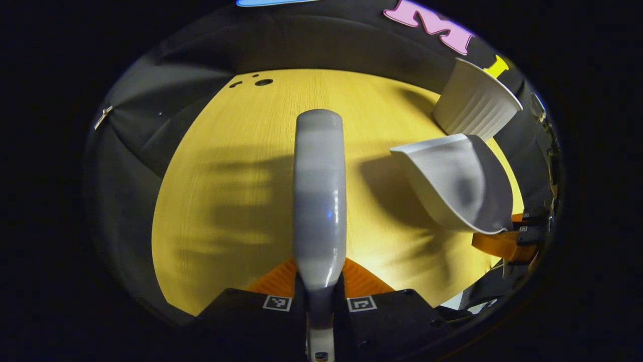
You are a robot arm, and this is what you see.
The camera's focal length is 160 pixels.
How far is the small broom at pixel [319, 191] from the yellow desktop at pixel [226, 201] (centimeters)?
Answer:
16.7 centimetres
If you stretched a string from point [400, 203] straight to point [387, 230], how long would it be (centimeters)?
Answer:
5.1 centimetres
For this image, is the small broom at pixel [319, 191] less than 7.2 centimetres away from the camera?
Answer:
No
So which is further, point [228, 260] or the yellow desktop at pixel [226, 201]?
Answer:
The yellow desktop at pixel [226, 201]
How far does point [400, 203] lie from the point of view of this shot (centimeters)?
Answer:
21.7 centimetres
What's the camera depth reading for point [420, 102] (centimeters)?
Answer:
37.0 centimetres
